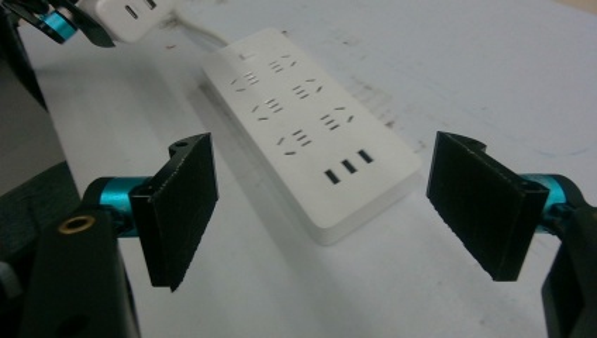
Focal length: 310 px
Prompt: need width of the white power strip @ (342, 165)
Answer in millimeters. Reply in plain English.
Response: roughly 86 mm

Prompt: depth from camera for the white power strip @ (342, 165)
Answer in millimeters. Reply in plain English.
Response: Approximately 210 mm.

